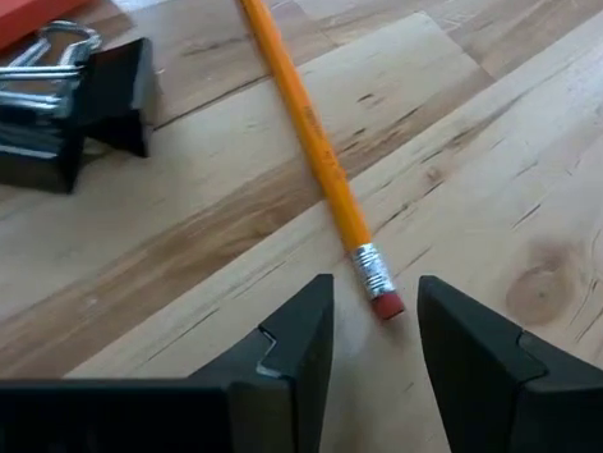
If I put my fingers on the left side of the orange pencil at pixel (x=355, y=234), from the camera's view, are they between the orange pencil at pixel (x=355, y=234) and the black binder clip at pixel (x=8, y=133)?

Yes.

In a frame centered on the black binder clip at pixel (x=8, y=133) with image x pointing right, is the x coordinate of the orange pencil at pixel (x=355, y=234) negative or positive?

Positive.

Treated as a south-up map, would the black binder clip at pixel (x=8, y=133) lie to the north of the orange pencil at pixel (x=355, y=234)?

No.

